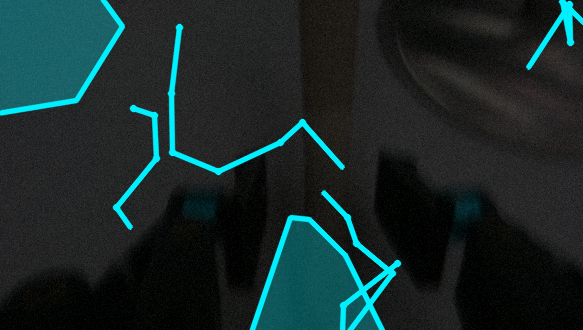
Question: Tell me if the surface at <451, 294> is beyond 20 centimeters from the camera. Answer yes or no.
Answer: no

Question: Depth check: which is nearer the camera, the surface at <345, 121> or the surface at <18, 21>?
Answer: the surface at <345, 121>

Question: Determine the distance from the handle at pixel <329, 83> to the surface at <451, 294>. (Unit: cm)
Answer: approximately 7.9 centimeters

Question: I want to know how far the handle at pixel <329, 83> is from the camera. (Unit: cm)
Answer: approximately 8.0 centimeters

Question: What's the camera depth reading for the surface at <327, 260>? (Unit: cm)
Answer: approximately 8.4 centimeters

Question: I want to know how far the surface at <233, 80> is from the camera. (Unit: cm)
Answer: approximately 14.3 centimeters

